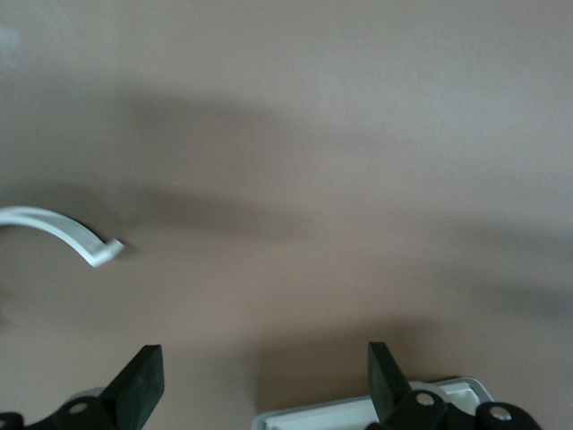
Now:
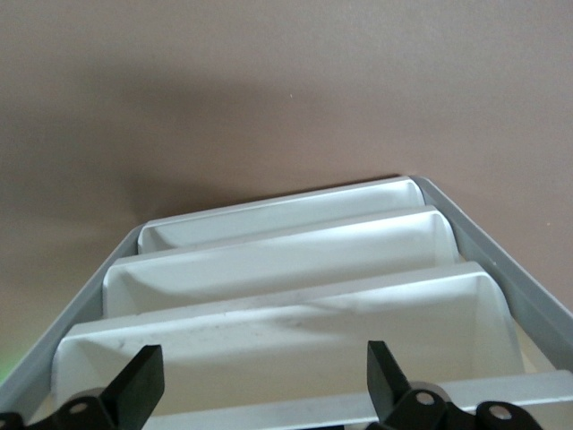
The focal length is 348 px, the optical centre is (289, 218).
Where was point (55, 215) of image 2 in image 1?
[193, 412]
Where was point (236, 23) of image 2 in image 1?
[352, 295]
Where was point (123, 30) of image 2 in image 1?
[273, 300]
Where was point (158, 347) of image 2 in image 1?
on the gripper
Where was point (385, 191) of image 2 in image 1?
[452, 398]
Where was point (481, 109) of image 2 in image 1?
[517, 337]
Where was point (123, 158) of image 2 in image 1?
[255, 374]
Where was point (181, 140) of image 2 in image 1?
[301, 362]
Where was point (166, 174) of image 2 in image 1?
[285, 383]
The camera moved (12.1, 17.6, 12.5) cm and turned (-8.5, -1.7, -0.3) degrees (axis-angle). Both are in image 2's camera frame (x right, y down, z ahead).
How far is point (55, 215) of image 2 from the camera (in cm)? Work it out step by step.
Match in image 1: (193, 412)
Lens distortion: small
With the camera's turn undone = (193, 412) rotated by (8.5, 1.7, 0.3) degrees = (209, 348)
Parallax in x = 209 - 55 = 154 px
Pixels from centre = 209 - 289 = -80 px
Depth = (focal length * move right - pixels from centre * move ahead) / parallax = (348 * 12.1 - (-80) * 12.5) / 154 = (4210.8 - (-1000)) / 154 = 5210.8 / 154 = 33.8 cm
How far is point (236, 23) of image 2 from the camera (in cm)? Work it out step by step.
Match in image 1: (352, 295)
Lens distortion: small
With the camera's turn undone = (352, 295) rotated by (8.5, 1.7, 0.3) degrees = (361, 243)
Parallax in y = 243 - 23 = 220 px
Pixels from centre = 243 - 218 = 25 px
Depth = (focal length * move down - pixels from centre * move ahead) / parallax = (348 * 17.6 - 25 * 12.5) / 220 = (6124.8 - 312.5) / 220 = 5812.3 / 220 = 26.4 cm
